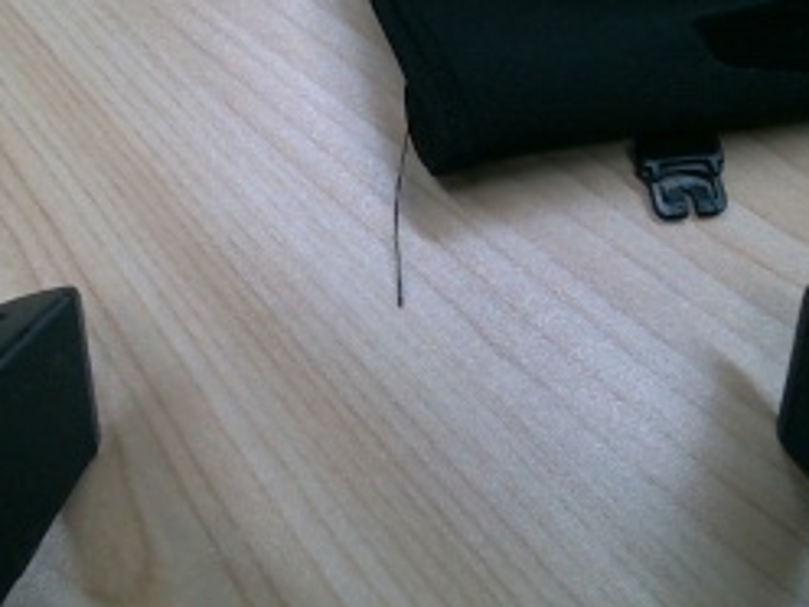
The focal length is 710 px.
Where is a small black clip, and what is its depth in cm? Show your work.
Pixel: (676, 161)
Edges: (645, 180), (720, 174)
Span in pixels = sqrt((720 - 645)**2 + (180 - 174)**2) = 75 px
Physical span ~ 1.2 cm
Depth = focal length * physical span / span in pixels = 710 * 1.2 / 75 = 11.4 cm
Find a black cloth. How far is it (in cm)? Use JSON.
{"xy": [614, 4], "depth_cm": 11.9}
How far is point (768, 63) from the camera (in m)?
0.12
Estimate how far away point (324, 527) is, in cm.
9.1
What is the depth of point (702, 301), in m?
0.11
